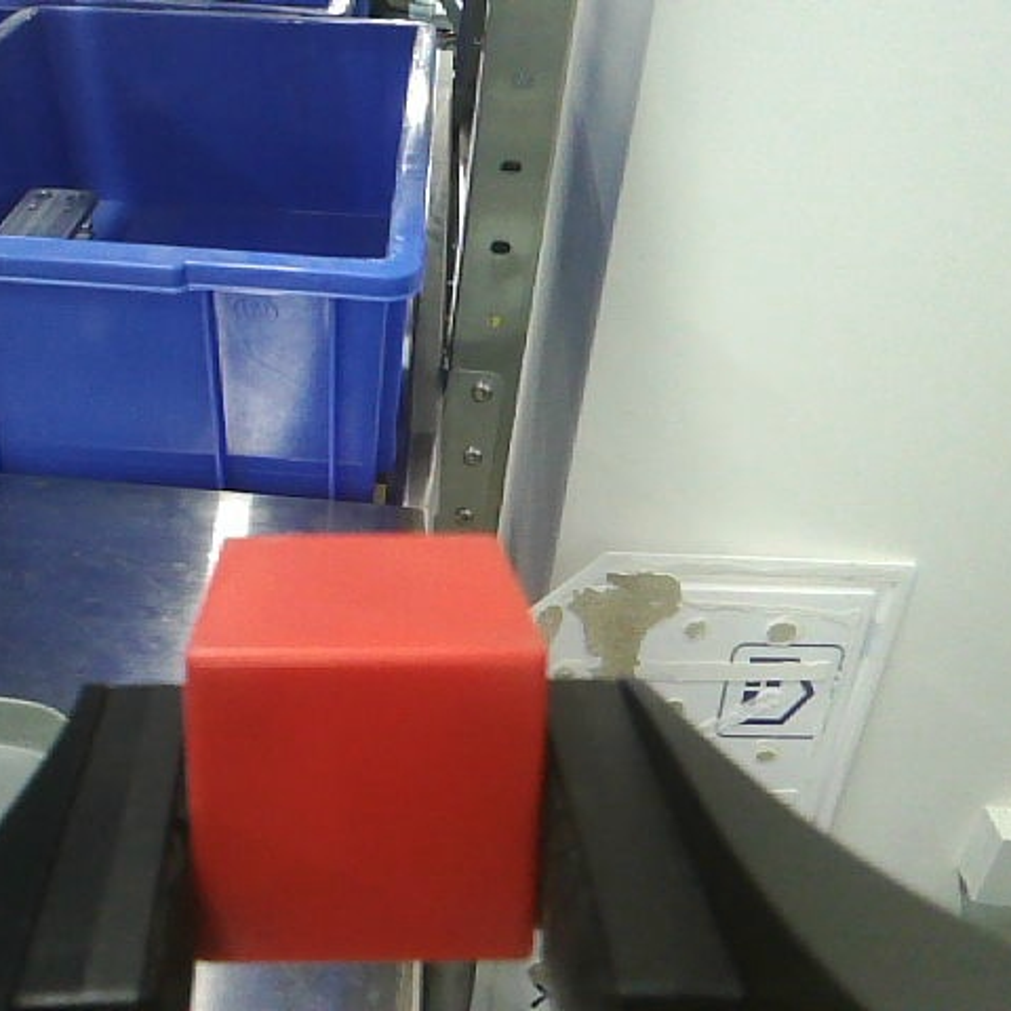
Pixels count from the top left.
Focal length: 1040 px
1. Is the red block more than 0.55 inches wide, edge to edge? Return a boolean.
true
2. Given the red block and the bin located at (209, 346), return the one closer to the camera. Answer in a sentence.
Measured from the camera, the closer of the red block and the bin located at (209, 346) is the red block.
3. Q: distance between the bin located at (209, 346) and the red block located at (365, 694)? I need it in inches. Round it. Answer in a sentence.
The Euclidean distance from the bin located at (209, 346) to the red block located at (365, 694) measures 18 inches.
